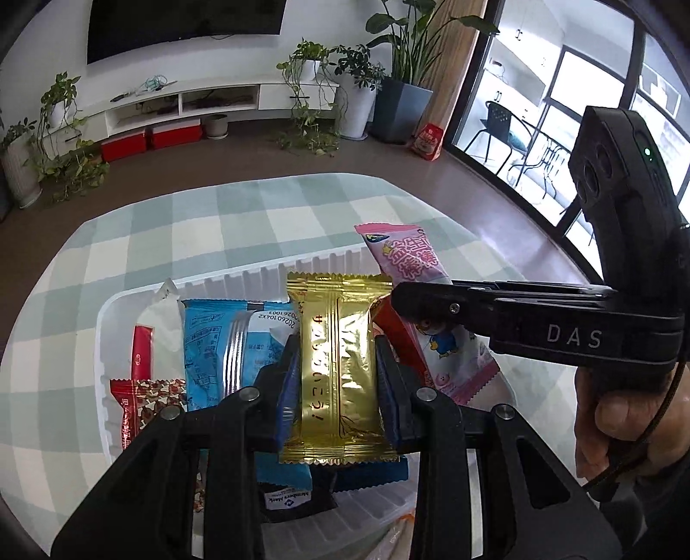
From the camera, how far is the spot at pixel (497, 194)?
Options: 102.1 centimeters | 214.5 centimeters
214.5 centimeters
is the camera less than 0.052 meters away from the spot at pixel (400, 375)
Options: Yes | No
No
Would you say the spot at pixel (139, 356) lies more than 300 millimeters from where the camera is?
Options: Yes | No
No
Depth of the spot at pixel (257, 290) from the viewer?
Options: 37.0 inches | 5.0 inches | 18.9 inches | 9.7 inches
9.7 inches
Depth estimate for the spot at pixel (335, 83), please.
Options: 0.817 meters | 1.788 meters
1.788 meters
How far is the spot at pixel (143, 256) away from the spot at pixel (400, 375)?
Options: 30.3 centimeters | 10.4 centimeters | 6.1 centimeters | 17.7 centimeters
30.3 centimeters
